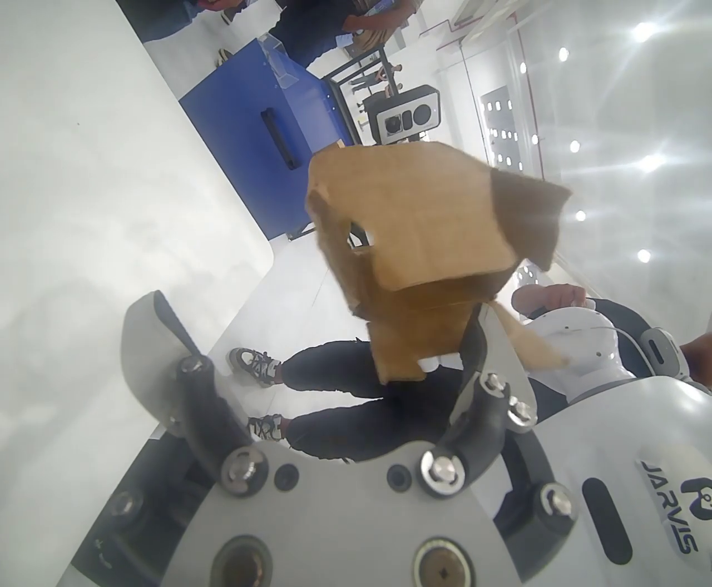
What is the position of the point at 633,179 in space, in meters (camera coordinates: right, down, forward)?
(4.364, -1.714, 3.664)

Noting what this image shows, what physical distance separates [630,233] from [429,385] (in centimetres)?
554.6

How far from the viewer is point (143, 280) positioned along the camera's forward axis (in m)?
0.34

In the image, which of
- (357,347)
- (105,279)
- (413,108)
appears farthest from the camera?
(357,347)

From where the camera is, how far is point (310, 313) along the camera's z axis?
2033mm

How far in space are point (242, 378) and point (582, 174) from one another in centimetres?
641.6

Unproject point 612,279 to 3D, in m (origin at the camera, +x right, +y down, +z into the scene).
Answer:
(4.719, -0.228, 4.437)

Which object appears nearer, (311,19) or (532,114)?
(311,19)

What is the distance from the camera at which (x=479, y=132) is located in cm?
578.9

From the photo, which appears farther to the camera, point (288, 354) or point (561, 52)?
point (561, 52)

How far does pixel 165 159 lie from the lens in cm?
42.8

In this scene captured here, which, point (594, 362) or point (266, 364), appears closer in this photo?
point (594, 362)

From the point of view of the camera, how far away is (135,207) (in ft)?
1.18

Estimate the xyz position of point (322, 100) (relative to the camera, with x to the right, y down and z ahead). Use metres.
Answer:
(-0.083, -0.682, 0.923)

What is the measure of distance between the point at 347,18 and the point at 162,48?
1.05 metres

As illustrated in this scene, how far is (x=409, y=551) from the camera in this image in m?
0.05

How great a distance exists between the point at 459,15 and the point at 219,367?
7426 millimetres

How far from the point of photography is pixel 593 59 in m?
3.49

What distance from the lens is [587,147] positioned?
14.052 feet

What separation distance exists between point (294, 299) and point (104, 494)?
5.474 ft

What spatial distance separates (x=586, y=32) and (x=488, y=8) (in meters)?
2.26

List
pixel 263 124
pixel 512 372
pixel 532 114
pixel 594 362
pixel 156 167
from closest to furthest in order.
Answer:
pixel 512 372, pixel 594 362, pixel 156 167, pixel 263 124, pixel 532 114

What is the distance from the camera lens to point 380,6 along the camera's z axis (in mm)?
1446
